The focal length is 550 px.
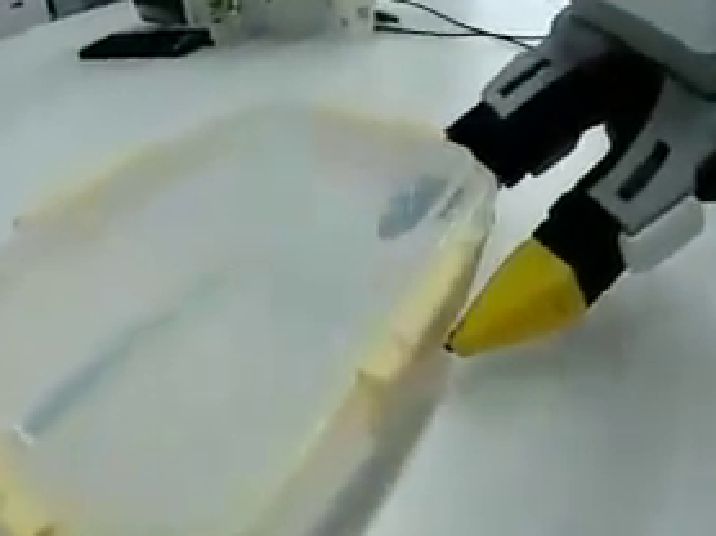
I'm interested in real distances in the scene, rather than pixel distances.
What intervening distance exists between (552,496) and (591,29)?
170mm

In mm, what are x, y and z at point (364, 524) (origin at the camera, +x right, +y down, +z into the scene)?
(5, 73, 148)

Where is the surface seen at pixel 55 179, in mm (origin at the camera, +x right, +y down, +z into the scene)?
(-193, -63, 314)

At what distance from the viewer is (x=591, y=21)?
0.190 m

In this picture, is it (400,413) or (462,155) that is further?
(462,155)

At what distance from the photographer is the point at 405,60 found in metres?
0.572

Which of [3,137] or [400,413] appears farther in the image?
[3,137]

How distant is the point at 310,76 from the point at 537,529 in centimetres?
44.4

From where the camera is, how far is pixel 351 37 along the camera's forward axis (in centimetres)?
65.3

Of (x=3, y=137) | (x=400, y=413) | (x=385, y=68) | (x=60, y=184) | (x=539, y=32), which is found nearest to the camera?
(x=400, y=413)

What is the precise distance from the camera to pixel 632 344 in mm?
224

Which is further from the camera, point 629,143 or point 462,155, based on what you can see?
point 462,155

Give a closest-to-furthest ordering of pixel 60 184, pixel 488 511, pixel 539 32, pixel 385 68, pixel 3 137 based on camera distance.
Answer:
pixel 488 511 → pixel 60 184 → pixel 3 137 → pixel 385 68 → pixel 539 32

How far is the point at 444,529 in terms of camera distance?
14.9cm

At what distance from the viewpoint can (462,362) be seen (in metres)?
0.206

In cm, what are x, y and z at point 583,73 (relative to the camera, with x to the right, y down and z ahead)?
(9.3, -7.5, 19.1)

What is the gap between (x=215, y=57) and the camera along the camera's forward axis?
1.849 feet

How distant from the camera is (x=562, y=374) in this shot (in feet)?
0.675

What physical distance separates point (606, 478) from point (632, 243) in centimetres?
7.7

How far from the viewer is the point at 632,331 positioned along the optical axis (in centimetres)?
23.2

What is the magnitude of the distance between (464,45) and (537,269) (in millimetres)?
582

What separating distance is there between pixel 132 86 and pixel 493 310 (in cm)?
44.2
